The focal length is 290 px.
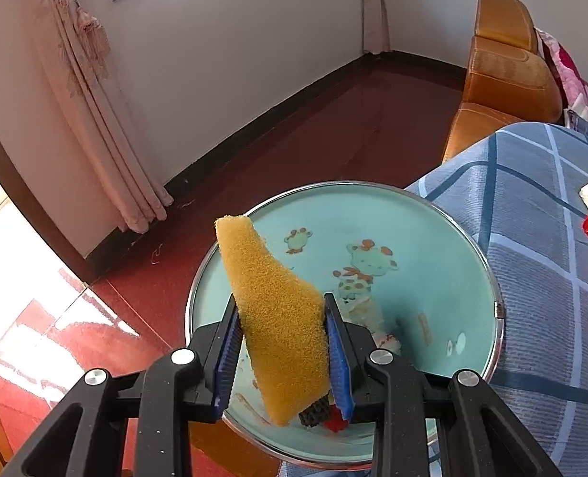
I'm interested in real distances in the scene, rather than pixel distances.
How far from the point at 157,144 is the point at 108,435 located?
111.3 cm

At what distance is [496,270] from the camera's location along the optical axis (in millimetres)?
178

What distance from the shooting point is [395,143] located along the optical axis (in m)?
1.394

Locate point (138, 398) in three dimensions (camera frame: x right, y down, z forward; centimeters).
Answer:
(-4.1, 4.4, 6.3)

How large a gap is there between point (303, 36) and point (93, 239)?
147.4 centimetres

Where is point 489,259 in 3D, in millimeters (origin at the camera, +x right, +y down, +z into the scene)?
(147, 17, 186)

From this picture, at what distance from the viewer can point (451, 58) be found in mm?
1874

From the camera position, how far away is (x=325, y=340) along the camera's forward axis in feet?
0.347

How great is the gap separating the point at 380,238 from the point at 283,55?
1.423 meters

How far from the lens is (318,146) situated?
1.403 m

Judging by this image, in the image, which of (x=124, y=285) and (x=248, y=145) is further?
(x=248, y=145)

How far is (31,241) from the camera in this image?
90.2 centimetres

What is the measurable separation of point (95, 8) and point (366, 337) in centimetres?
102.6

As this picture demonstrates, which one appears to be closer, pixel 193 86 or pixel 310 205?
pixel 310 205

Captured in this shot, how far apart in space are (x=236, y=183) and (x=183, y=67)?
1.789 feet

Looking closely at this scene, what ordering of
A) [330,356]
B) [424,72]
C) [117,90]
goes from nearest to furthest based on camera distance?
1. [330,356]
2. [117,90]
3. [424,72]

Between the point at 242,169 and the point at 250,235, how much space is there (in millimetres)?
1244

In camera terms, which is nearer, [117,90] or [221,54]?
[117,90]

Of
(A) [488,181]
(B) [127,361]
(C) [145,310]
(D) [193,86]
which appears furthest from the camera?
(D) [193,86]

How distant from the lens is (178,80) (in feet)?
3.027

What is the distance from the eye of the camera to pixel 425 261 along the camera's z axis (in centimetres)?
25.5

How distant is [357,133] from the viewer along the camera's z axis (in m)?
1.470

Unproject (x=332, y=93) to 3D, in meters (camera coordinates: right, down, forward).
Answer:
(0.266, -0.973, 1.807)
